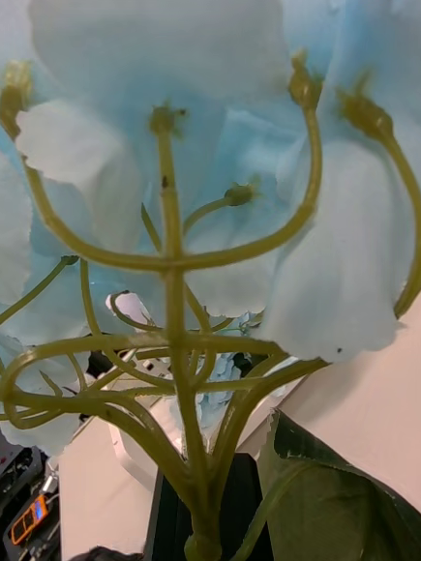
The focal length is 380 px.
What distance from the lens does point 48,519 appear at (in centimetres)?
168.0

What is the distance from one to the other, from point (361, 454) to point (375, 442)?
0.065 feet

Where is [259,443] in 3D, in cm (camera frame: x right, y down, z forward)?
(6.7, 22.1, 51.9)

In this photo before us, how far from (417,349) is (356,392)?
0.300ft

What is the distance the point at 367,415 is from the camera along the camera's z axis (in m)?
0.456

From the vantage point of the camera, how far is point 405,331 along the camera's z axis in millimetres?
501

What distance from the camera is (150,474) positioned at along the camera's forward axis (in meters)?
0.500

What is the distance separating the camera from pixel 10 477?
214.8 centimetres

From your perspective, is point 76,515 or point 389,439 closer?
point 389,439

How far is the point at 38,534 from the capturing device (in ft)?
5.431

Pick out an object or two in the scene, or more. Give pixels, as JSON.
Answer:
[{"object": "blue flower", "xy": [206, 160]}]

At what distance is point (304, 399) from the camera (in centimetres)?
53.2

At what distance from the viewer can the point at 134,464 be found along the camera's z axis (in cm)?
49.6

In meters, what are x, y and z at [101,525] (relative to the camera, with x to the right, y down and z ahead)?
(-0.174, 0.390, 0.598)

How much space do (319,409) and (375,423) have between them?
7.8 centimetres

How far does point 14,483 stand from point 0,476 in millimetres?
143

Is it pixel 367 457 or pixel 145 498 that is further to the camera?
pixel 145 498
